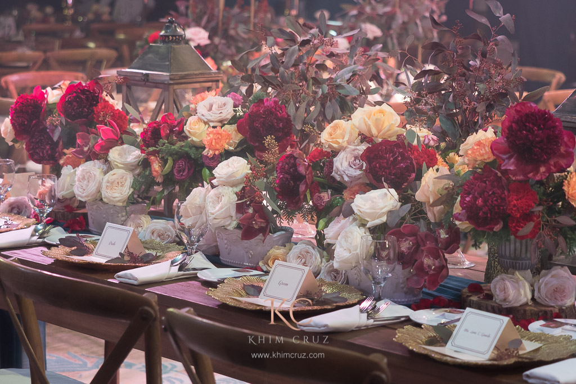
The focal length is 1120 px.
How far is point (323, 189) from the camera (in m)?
2.577
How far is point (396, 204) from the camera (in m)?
2.387
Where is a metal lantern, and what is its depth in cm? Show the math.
Pixel: (168, 71)
Edges: (122, 94), (200, 55)
Size in pixels = sqrt((200 - 122)**2 + (94 - 55)**2) = 87 px
Real size ~ 26.5 cm
Depth = focal length * real size / size in pixels = 1120 * 26.5 / 87 = 341.1 cm
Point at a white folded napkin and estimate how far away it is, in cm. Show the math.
Pixel: (351, 318)
Edges: (297, 326), (412, 310)
Size in pixels = sqrt((412 - 297)**2 + (326 - 310)**2) = 116 px
Real size ~ 23.1 cm
Depth = focal length * real size / size in pixels = 1120 * 23.1 / 116 = 223.0 cm
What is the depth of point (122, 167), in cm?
292.1
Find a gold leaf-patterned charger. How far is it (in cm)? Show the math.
Pixel: (239, 292)
Edges: (206, 292), (364, 296)
Size in pixels = sqrt((364 - 206)**2 + (296 - 292)**2) = 158 px
Real size ~ 34.2 cm
Depth = focal length * real size / size in pixels = 1120 * 34.2 / 158 = 242.4 cm
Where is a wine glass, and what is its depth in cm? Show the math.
Pixel: (379, 260)
Edges: (377, 300), (380, 235)
Size in pixels = sqrt((380 - 377)**2 + (300 - 235)**2) = 65 px
Real size ~ 13.6 cm
Depth = focal length * real size / size in pixels = 1120 * 13.6 / 65 = 234.3 cm
